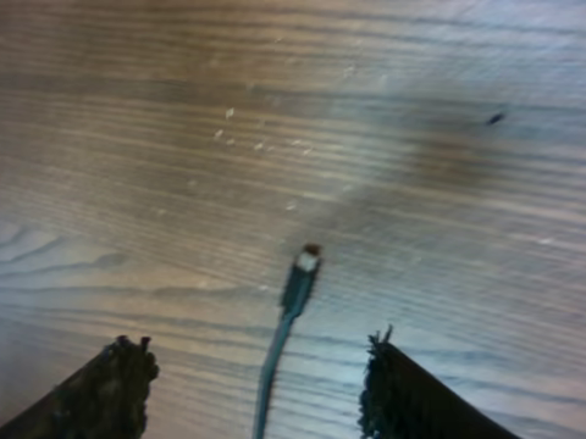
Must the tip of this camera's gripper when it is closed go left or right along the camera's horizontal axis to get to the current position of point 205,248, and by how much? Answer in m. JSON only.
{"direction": "left", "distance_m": 0.035}

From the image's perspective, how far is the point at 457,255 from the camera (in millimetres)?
153

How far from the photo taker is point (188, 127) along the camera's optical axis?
17.9 cm

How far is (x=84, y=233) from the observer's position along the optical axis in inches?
8.55

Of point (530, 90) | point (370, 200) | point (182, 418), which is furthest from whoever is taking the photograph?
point (182, 418)

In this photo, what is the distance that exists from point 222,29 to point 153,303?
0.464 ft

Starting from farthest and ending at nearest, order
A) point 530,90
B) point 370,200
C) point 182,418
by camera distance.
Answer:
point 182,418 > point 370,200 > point 530,90

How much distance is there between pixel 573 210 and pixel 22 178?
27.1 cm

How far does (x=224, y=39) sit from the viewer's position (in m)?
0.165

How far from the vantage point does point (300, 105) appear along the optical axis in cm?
16.0

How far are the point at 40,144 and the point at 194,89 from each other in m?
0.109

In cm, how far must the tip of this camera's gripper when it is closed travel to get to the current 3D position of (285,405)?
11.5

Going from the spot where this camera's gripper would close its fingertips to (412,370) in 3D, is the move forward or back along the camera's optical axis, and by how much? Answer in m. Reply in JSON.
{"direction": "back", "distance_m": 0.017}

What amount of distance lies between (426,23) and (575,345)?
0.407 ft

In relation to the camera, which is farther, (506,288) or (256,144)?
(256,144)

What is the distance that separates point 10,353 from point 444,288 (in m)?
0.294

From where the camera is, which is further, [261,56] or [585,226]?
[261,56]

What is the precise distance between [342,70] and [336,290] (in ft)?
0.295

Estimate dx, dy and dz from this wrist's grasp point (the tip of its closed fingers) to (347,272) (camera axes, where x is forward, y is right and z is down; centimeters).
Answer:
(7.4, 3.0, -1.2)

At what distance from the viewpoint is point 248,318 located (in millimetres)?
191

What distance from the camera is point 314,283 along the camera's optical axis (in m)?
0.175

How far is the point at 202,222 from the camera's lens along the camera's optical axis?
0.188 metres

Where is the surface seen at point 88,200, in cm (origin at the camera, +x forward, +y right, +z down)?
(21.1, -11.4, -1.1)

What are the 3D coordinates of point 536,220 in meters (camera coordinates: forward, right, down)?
(0.142, 0.083, 0.000)

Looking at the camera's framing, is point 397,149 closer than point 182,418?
Yes

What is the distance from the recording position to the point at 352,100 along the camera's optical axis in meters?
0.153

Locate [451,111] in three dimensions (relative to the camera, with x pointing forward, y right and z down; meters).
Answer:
(0.143, 0.055, -0.038)
